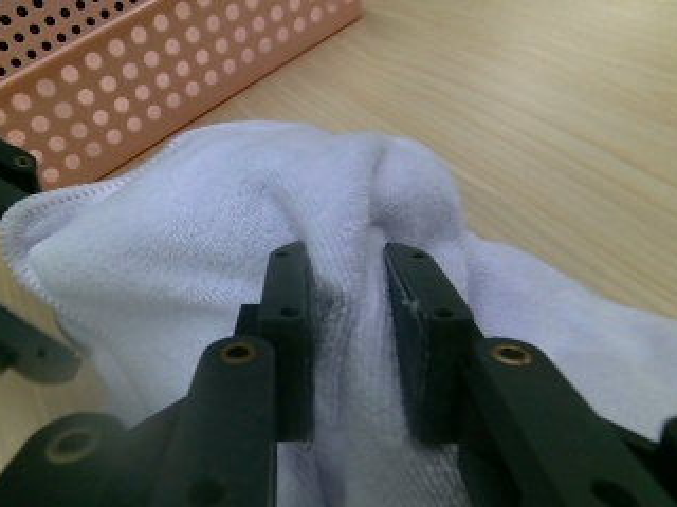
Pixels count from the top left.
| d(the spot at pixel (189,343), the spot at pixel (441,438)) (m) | 0.075 |
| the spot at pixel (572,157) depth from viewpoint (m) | 0.237 |
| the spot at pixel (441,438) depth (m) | 0.081 |
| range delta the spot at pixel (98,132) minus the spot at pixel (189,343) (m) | 0.151 |
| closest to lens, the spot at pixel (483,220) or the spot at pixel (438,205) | spot at pixel (438,205) |
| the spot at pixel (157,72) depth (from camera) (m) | 0.280 |
